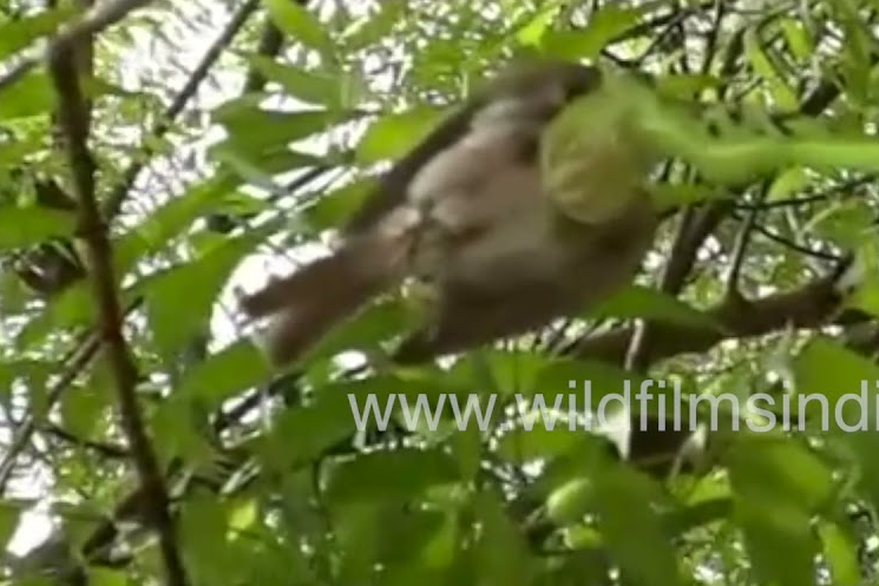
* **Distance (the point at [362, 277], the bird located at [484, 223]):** 0.06 metres
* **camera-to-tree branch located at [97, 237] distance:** 1.48 metres
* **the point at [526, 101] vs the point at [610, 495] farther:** The point at [610, 495]
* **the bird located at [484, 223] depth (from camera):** 1.08 metres
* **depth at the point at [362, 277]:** 1.12 metres
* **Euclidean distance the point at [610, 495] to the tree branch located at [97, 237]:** 0.24 metres
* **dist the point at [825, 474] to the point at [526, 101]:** 0.44 metres
